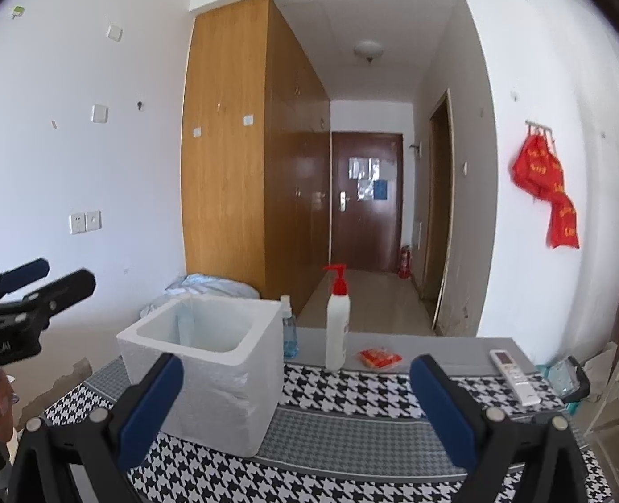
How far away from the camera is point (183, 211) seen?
5.434 feet

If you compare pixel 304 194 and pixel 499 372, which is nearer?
pixel 499 372

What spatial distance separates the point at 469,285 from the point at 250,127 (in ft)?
5.33

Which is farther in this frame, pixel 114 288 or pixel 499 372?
pixel 114 288

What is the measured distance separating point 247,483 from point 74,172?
1.30 metres

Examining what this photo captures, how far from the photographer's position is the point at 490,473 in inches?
1.52

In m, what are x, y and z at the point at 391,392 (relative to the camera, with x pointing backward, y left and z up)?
(-0.412, -0.145, -0.239)

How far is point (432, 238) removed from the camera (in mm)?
2665

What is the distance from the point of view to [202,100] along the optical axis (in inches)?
58.22

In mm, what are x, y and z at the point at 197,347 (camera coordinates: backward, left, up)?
(-416, 191, -161)

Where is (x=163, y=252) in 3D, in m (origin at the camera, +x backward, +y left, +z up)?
(-1.490, 0.884, 0.007)

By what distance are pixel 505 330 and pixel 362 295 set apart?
184.7 centimetres

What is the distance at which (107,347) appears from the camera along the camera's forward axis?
103.8 centimetres

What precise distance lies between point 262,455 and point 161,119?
172.2 centimetres

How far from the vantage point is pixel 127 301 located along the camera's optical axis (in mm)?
1202

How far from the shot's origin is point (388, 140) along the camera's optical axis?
359.0 centimetres

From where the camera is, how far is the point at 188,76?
1.46 m

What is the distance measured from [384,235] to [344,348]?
3.56 metres

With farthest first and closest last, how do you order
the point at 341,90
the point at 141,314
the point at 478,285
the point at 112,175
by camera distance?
the point at 341,90 > the point at 478,285 > the point at 141,314 > the point at 112,175

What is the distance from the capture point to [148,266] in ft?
4.49

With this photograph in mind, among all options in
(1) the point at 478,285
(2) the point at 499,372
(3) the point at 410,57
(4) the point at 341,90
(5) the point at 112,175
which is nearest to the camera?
(2) the point at 499,372

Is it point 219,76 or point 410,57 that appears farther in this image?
point 410,57

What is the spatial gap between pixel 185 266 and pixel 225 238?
1.257 feet
